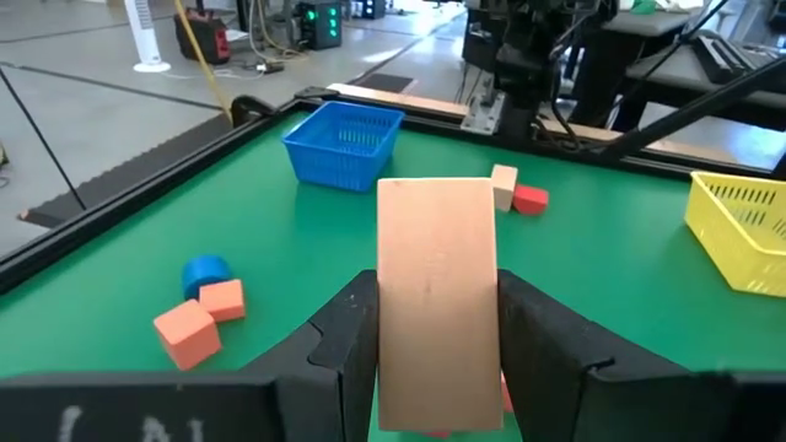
1. Distance between end-effector fingertips and the tan wooden block near column 437, row 295?
Approximately 0.5in.
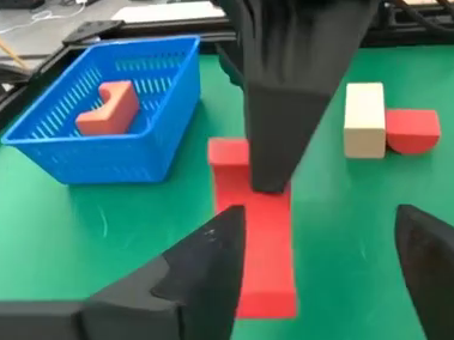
2. Distance between end-effector fingertips and the red block near column 112, row 109?
Approximately 10.6in.
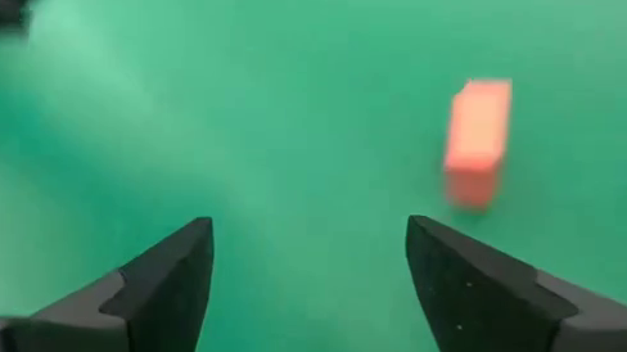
3. Distance between end-effector fingertips and the red block near column 476, row 132?
Approximately 2.6in.
